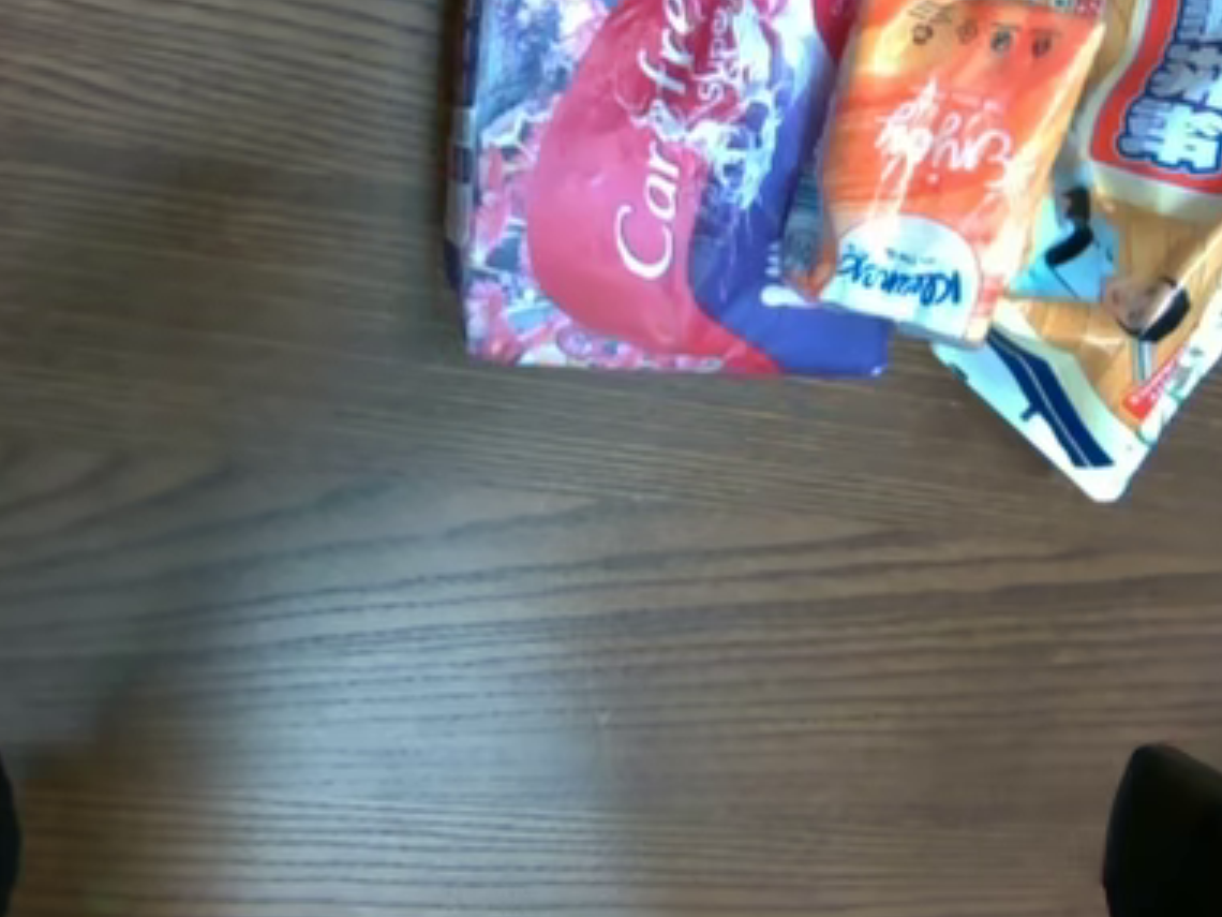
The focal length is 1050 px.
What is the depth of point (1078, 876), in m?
0.420
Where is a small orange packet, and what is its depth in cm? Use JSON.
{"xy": [966, 65], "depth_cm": 22.9}
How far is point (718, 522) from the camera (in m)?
0.352
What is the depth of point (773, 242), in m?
0.266
